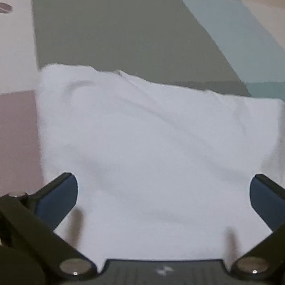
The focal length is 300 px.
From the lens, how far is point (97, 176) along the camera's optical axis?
0.20 meters

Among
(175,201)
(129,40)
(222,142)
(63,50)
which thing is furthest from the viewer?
(129,40)

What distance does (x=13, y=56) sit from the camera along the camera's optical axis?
0.871 feet

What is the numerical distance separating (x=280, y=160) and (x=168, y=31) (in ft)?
0.73

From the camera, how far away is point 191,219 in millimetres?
206

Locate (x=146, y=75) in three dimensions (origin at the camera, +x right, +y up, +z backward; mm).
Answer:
(3, 69, -309)

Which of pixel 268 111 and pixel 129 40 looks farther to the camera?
pixel 129 40

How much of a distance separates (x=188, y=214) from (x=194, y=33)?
0.28 meters

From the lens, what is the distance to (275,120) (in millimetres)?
273

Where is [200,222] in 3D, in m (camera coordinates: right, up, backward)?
(0.040, -0.057, -0.206)

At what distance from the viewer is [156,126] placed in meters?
0.24

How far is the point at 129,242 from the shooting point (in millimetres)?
185

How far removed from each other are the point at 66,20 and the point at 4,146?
0.607 ft

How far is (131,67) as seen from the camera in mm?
309

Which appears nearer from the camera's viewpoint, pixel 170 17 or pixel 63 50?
pixel 63 50

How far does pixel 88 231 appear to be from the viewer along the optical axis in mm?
181

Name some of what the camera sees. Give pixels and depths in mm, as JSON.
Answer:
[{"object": "folded white garment", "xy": [164, 141], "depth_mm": 231}, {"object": "bed", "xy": [107, 4], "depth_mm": 369}]

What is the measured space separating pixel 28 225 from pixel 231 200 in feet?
0.58
